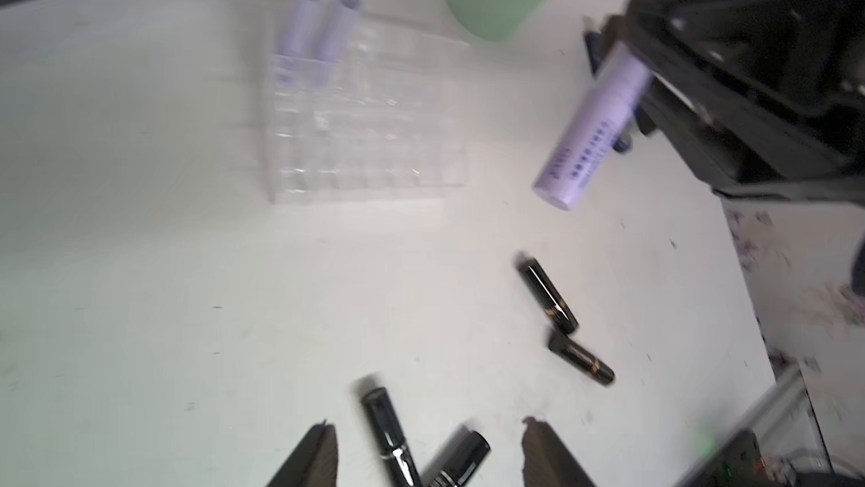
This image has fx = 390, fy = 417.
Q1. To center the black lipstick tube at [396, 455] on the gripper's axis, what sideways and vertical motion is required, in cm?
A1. left by 2.5 centimetres, then down by 16.5 centimetres

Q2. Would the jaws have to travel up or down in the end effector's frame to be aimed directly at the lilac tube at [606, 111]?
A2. up

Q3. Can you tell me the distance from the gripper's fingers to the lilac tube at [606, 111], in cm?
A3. around 11.7 centimetres

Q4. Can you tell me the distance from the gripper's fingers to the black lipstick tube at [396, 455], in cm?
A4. around 19.9 centimetres

